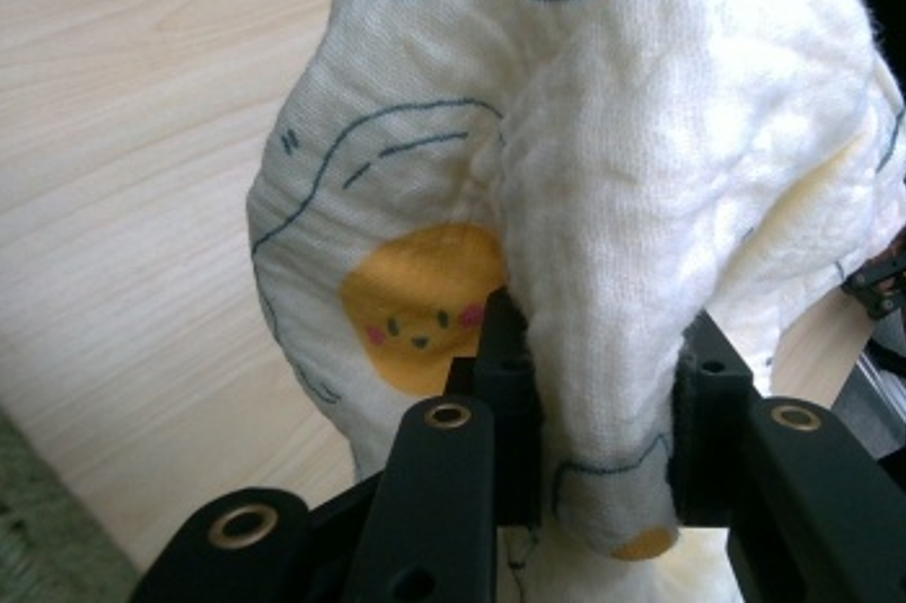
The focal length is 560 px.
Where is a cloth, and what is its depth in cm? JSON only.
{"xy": [619, 148], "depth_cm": 7.0}
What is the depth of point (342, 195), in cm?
9.8
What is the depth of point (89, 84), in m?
0.24
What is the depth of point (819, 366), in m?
0.41
